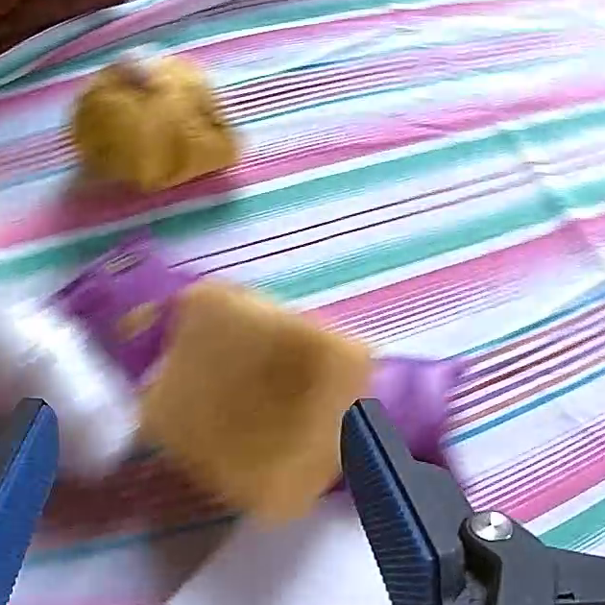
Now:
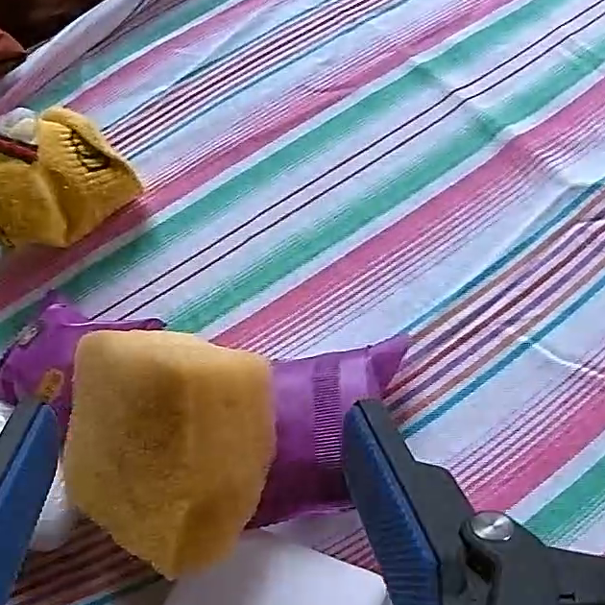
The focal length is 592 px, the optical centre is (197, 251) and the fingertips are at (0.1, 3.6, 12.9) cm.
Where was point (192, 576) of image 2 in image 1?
[248, 530]
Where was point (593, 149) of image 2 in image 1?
out of view
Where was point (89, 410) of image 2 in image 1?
[193, 351]
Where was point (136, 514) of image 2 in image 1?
[224, 455]
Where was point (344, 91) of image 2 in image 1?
[436, 131]
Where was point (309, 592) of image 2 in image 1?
[351, 564]
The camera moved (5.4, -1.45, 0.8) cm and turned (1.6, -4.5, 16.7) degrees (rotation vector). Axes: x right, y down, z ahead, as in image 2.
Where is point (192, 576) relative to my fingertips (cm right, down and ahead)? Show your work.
In image 1: (248, 530)
Lens distortion: large, but it mostly cancels out here
With the camera's turn undone = (248, 530) rotated by (-1.6, 4.5, -16.7) degrees = (379, 521)
Shift in x = 379 - 192 = 187 px
Pixels from centre = 379 - 197 = 182 px
Depth = (focal length * move right - pixels from centre * move ahead) / shift = (592 * 5.4 - 182 * 0.8) / 187 = (3196.8 - 145.6) / 187 = 3051.2 / 187 = 16.3 cm
Right of the camera: about -0.1 cm
Down from the camera: about 10.0 cm
Offset = (right, down, depth) - fingertips = (-0.1, 10.0, 16.3) - (0.1, 3.6, 12.9) = (-0.2, 6.4, 3.4) cm
Between the fingers? no
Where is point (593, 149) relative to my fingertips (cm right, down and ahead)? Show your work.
In image 1: out of view, so can't triangulate
Estimated depth: about 20.2 cm
Right of the camera: about 16.4 cm
Down from the camera: about -4.2 cm
Offset = (right, down, depth) - fingertips = (16.4, -4.2, 20.2) - (0.1, 3.6, 12.9) = (16.3, -7.8, 7.3) cm
Between the fingers? no
